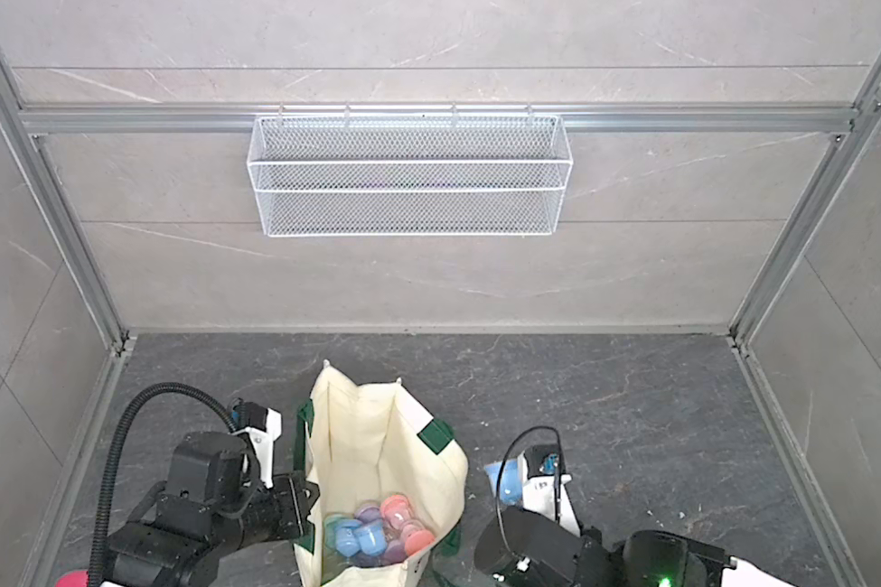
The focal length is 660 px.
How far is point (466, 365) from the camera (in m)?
1.184
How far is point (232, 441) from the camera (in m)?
0.599
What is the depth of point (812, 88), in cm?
91.9
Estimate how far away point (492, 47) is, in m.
0.869
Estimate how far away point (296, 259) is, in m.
1.174
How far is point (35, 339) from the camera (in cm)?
101.3
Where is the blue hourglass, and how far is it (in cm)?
(372, 537), 86.4 cm
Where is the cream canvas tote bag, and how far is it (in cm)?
(370, 440), 96.2 cm
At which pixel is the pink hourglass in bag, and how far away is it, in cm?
(398, 511), 91.5 cm
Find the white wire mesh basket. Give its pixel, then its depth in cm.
(504, 181), 90.3 cm
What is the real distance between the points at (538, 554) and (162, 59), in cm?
81.1
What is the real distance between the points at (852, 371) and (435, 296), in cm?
67.4
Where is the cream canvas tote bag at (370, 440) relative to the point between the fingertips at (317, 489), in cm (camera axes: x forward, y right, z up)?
18.4, 5.3, 4.4
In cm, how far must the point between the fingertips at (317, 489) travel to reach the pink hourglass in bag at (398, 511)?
17.4
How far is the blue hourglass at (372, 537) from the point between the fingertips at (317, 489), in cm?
13.0
